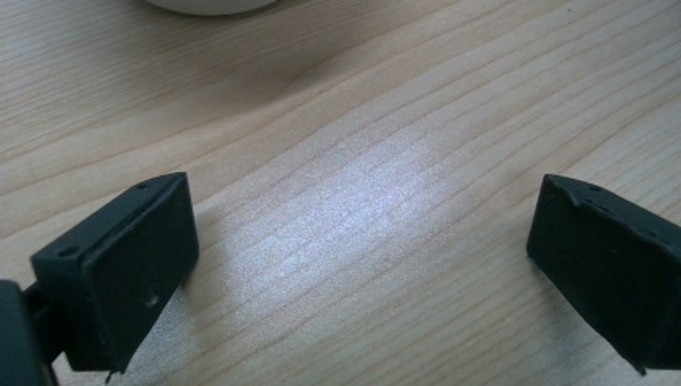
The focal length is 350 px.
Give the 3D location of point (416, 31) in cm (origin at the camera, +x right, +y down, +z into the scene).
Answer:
(2.9, -6.1, 13.0)

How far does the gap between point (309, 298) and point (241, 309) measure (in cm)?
1.8

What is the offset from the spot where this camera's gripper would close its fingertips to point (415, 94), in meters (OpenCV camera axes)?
(0.016, -0.036, 0.008)

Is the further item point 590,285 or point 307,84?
point 307,84

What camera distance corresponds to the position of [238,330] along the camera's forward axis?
0.293ft

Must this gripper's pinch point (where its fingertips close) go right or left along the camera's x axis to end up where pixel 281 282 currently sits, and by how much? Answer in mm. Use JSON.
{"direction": "left", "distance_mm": 26}

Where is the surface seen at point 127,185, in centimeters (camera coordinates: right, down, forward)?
(-6.4, -0.2, 10.4)

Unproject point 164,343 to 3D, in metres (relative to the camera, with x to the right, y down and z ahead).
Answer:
(-0.045, 0.038, 0.088)

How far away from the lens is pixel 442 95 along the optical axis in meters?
0.119

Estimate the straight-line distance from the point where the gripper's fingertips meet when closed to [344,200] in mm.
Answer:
12

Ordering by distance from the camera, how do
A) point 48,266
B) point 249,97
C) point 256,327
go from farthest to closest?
point 249,97, point 256,327, point 48,266

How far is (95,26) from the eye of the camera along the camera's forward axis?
128 millimetres

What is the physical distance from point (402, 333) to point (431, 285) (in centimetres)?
1.5

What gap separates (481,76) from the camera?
4.83 inches

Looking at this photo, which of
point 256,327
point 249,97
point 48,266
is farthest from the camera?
point 249,97

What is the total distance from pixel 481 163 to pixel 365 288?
2.11 inches

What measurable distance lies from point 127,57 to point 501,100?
0.433 ft

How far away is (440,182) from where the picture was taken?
106mm

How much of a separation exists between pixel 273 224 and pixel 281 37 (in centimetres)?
7.2

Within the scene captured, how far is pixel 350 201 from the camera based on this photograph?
0.104 m

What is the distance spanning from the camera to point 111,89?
117mm

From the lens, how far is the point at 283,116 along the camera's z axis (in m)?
0.115

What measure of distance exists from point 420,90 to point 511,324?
77 mm

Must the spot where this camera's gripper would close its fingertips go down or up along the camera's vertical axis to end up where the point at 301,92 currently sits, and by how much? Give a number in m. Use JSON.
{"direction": "up", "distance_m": 0.036}

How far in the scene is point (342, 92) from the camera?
11.9 centimetres

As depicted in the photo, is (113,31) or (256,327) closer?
(256,327)
